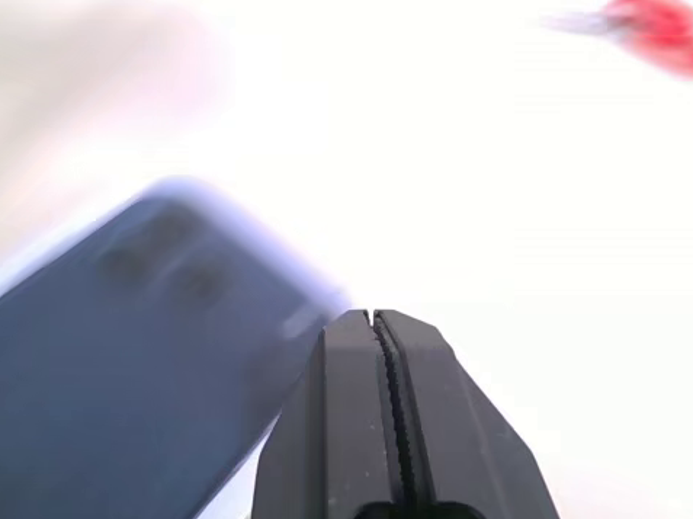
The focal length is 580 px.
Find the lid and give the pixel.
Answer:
(54,423)

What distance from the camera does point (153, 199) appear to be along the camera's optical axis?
173 millimetres

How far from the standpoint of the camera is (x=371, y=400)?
0.069 meters

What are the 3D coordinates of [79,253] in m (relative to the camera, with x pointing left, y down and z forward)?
(0.073, -0.002, 0.153)

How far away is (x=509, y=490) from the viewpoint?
0.202 ft

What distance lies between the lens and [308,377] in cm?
7.6

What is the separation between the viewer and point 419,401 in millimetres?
68

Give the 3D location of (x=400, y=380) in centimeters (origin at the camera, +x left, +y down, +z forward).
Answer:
(-0.7, 1.5, 7.3)

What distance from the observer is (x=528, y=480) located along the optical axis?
0.209 ft

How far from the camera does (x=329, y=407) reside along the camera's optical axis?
0.066 metres

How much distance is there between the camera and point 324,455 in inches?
2.39
